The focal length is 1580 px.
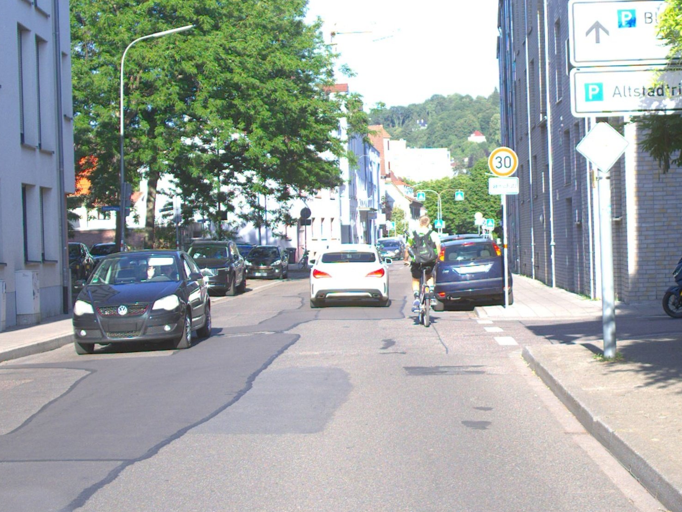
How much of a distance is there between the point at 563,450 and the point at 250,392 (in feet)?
17.7

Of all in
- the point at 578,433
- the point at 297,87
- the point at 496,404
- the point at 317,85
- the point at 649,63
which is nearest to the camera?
the point at 578,433

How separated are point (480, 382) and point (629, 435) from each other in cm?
550

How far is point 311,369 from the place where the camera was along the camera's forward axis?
18958 millimetres

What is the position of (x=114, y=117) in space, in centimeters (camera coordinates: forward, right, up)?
(5483, -780, 475)

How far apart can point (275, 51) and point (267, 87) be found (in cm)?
263

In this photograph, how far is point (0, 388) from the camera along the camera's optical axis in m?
18.8

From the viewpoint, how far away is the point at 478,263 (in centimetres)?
3306

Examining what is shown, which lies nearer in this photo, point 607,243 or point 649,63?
point 649,63

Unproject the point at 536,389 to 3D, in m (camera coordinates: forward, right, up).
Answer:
(16.19, 2.01, -1.36)

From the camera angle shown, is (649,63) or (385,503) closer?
(385,503)

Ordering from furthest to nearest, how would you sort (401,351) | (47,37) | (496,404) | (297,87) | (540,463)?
(297,87) → (47,37) → (401,351) → (496,404) → (540,463)

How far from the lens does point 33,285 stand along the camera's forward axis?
98.9ft

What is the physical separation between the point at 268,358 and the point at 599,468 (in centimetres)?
989

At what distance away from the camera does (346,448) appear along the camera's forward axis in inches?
479

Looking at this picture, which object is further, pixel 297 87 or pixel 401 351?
pixel 297 87

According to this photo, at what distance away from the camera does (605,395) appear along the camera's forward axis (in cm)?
1417

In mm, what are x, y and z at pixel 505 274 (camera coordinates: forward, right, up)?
(33031, 3444, -383)

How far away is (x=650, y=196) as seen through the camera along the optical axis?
29.7 metres

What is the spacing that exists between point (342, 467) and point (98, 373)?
910 cm

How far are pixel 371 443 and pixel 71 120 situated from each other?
2366 centimetres

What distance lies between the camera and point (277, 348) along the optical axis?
22.3 metres

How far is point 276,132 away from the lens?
2268 inches
